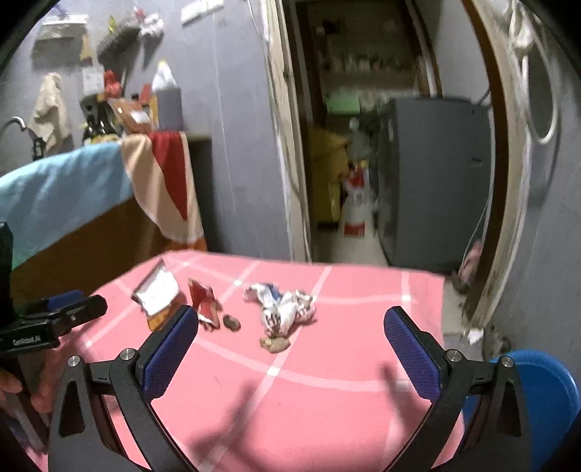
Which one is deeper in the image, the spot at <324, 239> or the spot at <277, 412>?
the spot at <324, 239>
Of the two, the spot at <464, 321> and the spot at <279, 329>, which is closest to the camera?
the spot at <279, 329>
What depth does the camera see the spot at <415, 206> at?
approximately 83.2 cm
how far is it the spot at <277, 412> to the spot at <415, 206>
approximately 93.4 cm
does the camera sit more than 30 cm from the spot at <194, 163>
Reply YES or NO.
YES
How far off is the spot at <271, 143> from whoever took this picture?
approximately 55.7 cm
